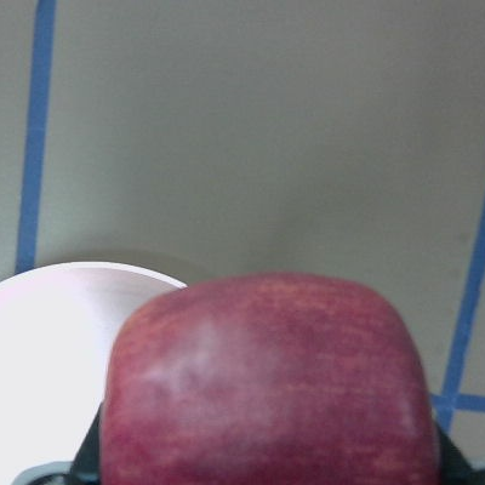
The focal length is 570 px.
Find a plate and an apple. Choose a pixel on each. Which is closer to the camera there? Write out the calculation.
Plate: at (5, 393), depth ≈ 29.9 cm
Apple: at (269, 435), depth ≈ 10.6 cm
Depths: 10.6 < 29.9
Closer: apple
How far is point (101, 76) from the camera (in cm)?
28.5
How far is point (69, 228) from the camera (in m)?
0.30
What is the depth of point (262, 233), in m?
0.30
